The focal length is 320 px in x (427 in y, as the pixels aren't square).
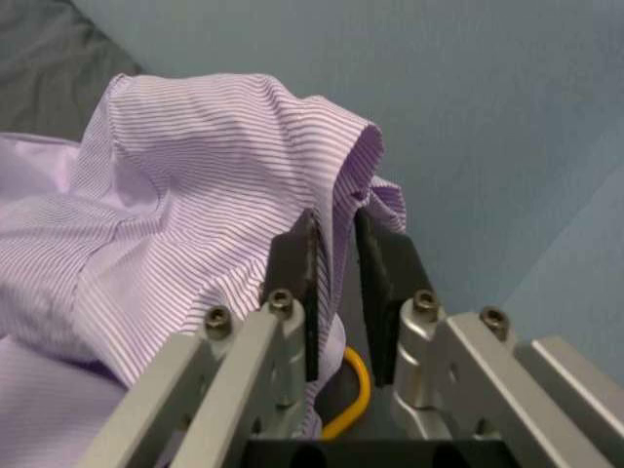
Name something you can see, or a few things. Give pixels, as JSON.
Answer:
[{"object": "hanger", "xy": [365, 383]}, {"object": "shirt", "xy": [194, 195]}]

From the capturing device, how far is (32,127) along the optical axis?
0.412 m
